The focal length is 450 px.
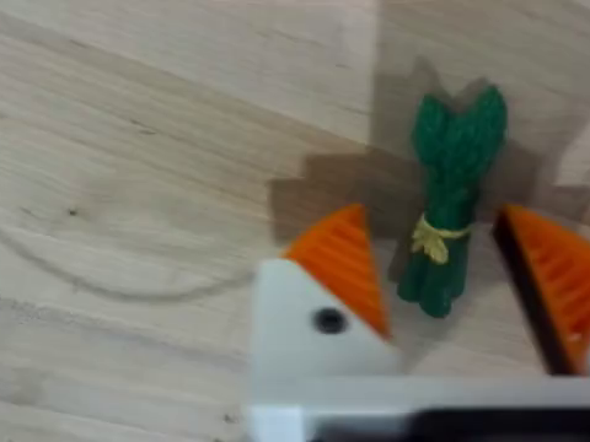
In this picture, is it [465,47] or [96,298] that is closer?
[465,47]

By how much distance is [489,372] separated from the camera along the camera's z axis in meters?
0.243

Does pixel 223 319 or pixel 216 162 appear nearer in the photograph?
pixel 216 162

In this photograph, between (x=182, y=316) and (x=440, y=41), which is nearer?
(x=440, y=41)

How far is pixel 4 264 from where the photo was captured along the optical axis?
0.219 meters

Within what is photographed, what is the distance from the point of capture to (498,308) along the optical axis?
22.4cm

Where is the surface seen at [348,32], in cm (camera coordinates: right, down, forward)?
(2.0, -7.1, 16.8)

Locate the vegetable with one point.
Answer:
(449, 201)

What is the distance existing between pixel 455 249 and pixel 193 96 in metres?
0.126

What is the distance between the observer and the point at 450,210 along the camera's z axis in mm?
182

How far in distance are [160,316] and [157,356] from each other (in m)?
0.027

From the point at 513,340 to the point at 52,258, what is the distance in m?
0.235

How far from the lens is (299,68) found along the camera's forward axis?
0.584 ft

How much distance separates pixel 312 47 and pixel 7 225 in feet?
0.513

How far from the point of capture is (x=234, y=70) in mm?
179

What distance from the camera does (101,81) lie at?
18.1 centimetres

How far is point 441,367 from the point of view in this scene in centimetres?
24.2

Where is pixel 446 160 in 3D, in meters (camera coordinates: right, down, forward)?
(0.060, -0.024, 0.173)
